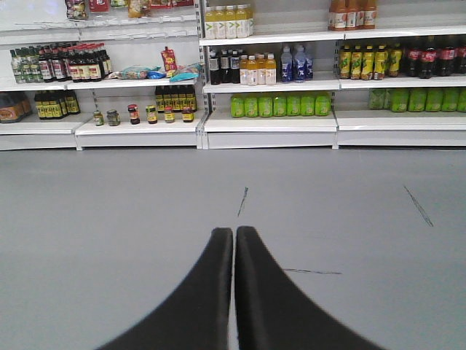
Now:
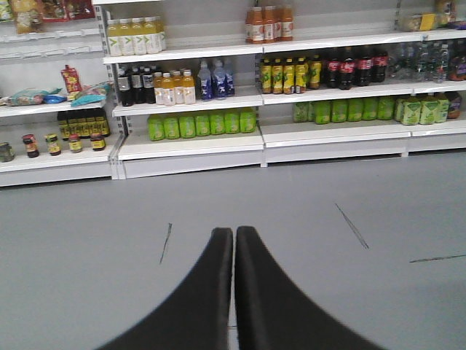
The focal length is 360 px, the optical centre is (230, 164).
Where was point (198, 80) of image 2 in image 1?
[279, 63]
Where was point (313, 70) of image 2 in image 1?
[393, 58]
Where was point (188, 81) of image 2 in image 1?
[271, 64]
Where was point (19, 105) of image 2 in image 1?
[127, 78]
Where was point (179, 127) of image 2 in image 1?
[258, 107]
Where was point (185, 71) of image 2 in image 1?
[268, 55]
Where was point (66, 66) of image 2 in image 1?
[166, 48]
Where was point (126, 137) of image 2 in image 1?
[210, 113]
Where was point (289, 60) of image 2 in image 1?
[369, 47]
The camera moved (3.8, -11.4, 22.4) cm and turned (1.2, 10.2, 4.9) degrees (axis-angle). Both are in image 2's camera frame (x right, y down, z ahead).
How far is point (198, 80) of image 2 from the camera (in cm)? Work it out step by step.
Same point in image 1: (279, 63)
Lens distortion: small
Corrected for the turn = (279, 63) rotated by (-1.2, -10.2, -4.9) degrees = (206, 71)
Parallax in y = 71 - 80 = -9 px, too small to triangulate
Depth by eye ≈ 228.5 cm
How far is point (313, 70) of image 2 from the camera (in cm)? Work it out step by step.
Same point in image 1: (393, 58)
Lens distortion: small
Corrected for the turn = (393, 58) rotated by (-1.2, -10.2, -4.9) degrees = (312, 62)
Parallax in y = 62 - 70 = -8 px, too small to triangulate
Depth by eye ≈ 222.2 cm
